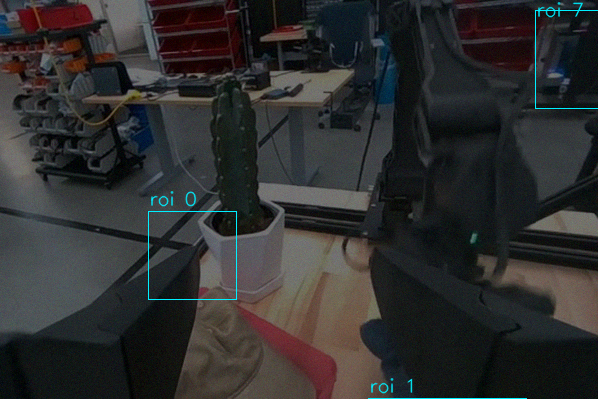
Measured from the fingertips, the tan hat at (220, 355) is 341 millimeters away.
